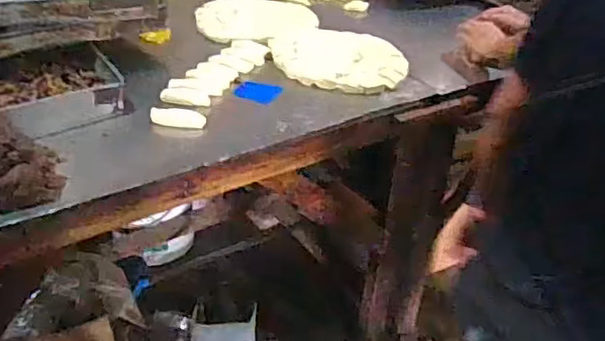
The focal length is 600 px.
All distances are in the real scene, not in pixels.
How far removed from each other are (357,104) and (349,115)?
45 mm

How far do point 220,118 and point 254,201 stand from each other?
780 millimetres

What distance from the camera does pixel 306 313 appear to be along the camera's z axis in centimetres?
190.2

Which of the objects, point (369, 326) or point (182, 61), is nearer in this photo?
point (182, 61)

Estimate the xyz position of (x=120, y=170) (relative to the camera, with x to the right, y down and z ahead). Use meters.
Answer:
(-0.346, 0.001, 1.151)

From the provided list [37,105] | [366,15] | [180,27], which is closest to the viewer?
[37,105]

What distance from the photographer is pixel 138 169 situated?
45.60 inches

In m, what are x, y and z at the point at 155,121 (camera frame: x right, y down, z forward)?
(-0.291, -0.096, 1.194)

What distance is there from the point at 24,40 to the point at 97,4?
16.5 cm

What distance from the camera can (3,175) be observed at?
915 mm

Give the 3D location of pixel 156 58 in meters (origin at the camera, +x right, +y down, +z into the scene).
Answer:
(-0.331, -0.254, 1.369)

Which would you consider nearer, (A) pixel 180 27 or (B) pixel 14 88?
(B) pixel 14 88

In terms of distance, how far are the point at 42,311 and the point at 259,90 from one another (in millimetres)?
766

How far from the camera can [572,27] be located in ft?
2.552

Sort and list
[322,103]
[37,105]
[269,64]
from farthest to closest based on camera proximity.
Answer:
[269,64] > [322,103] > [37,105]

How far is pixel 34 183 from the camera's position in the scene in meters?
0.962

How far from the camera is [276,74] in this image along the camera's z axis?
4.476 feet

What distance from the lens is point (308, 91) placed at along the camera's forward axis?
4.283 ft

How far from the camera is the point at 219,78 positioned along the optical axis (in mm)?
1329

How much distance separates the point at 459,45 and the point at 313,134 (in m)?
0.555

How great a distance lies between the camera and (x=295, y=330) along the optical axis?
189.7 centimetres

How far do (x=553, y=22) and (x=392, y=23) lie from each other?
3.586 ft

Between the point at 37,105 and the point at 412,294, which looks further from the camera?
the point at 412,294
